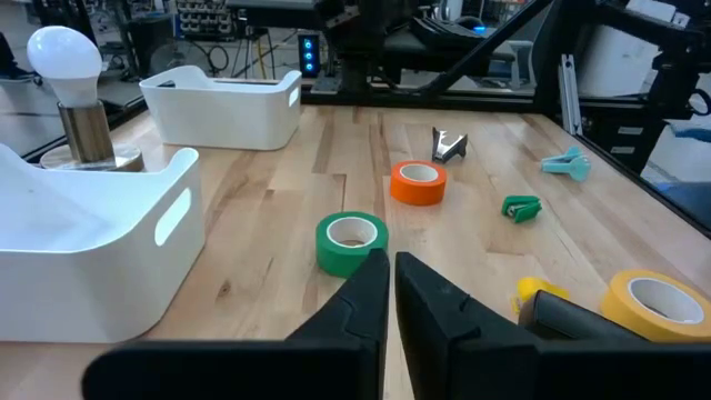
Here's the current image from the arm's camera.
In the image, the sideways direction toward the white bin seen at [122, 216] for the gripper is left.
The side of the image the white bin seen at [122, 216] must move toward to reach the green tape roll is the right.
